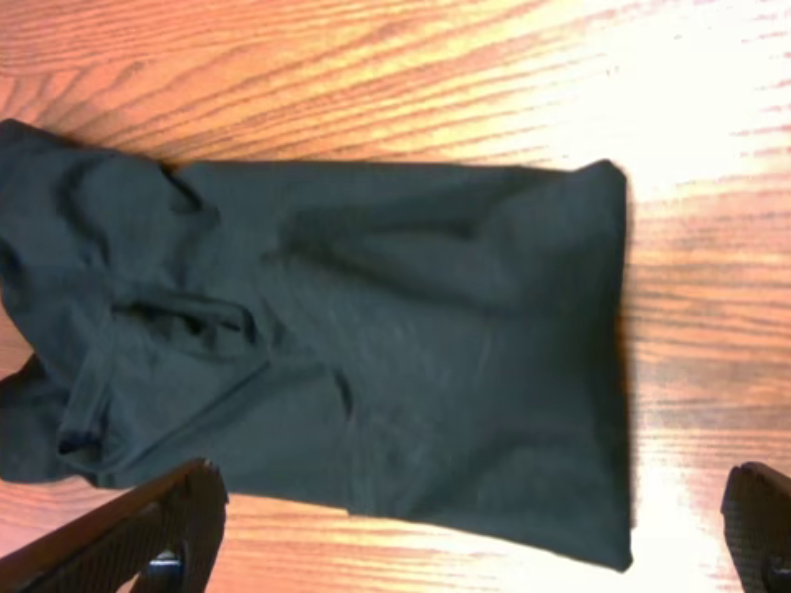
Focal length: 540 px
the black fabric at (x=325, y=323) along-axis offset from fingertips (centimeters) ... 18.9
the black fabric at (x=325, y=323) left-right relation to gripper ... left
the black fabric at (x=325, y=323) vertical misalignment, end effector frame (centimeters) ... 6.6 down
